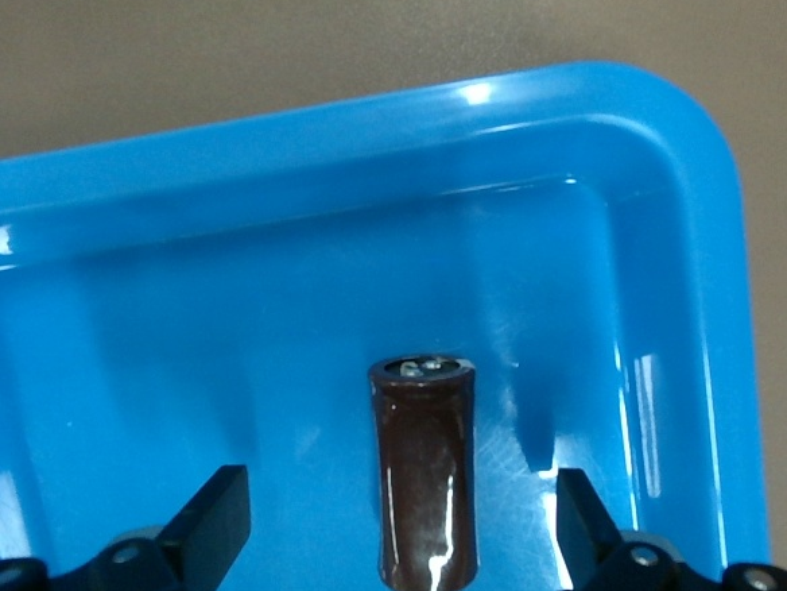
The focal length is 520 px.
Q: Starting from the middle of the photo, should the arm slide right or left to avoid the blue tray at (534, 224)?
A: left
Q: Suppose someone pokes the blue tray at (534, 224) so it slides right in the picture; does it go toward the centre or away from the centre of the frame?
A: away from the centre
